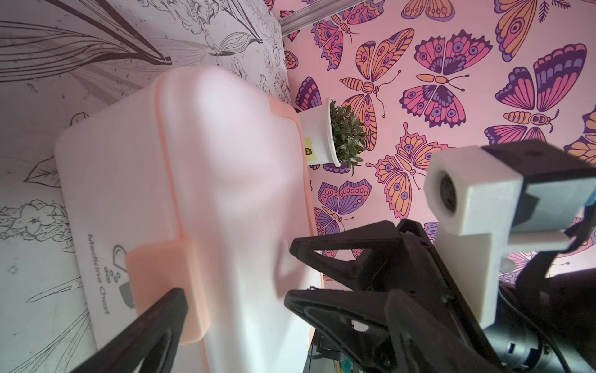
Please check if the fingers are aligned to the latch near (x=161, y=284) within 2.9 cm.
no
